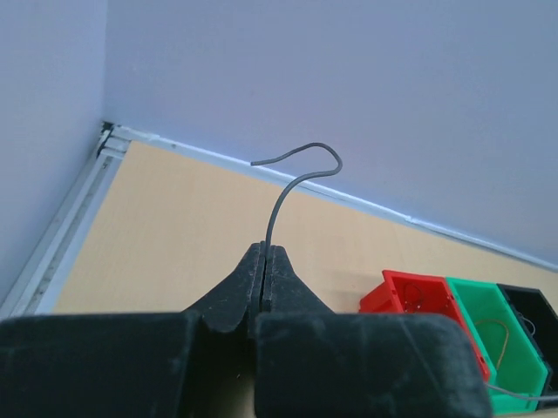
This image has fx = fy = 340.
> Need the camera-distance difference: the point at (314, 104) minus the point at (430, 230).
-20.0 cm.
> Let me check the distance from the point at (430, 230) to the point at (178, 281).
55.4 cm.
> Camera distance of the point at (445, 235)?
75.0 cm.
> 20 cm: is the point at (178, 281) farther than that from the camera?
Yes.
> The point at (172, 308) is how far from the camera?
39.4 cm.
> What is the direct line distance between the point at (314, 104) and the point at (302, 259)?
24.4 cm.
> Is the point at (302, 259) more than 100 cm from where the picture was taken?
No.
